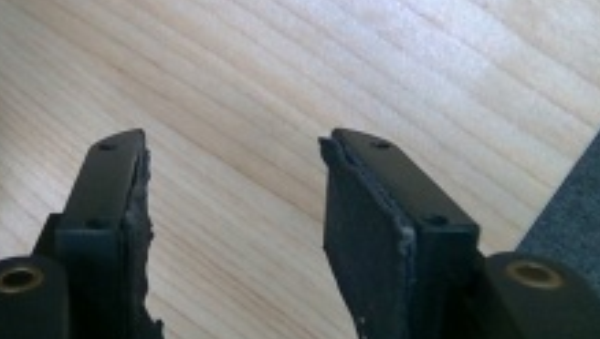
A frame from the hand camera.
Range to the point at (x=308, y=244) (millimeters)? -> 168 mm.
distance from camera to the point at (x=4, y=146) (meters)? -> 0.155 m.
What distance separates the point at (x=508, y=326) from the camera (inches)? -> 2.7 in.
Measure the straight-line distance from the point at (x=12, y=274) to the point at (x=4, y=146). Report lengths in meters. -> 0.102 m.
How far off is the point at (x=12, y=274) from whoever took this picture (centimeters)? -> 6.6 cm.
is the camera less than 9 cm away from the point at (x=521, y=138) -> No.
